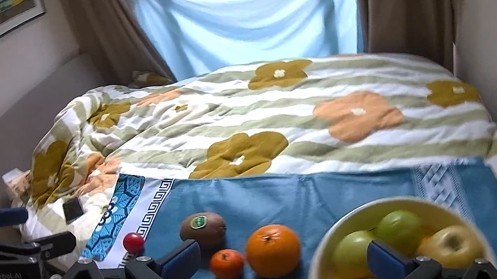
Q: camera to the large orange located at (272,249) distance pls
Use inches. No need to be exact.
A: Looks like 11 in.
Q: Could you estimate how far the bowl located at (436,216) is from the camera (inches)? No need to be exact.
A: Its depth is about 11 in.
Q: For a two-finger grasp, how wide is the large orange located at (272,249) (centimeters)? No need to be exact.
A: 6 cm
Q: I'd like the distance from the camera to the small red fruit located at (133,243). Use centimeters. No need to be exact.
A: About 35 cm.
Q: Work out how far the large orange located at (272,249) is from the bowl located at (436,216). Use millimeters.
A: I'd say 195 mm.
